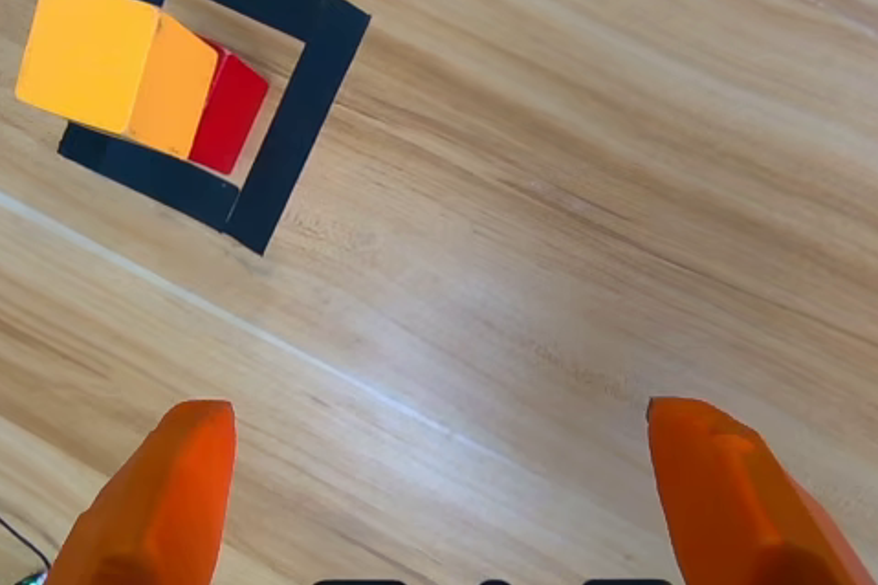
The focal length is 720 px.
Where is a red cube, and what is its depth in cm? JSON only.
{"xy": [233, 109], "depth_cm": 26.9}
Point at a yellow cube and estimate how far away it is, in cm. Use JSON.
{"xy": [105, 63], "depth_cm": 21.1}
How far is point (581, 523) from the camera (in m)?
0.286
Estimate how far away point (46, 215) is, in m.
0.308
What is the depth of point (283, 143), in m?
0.288
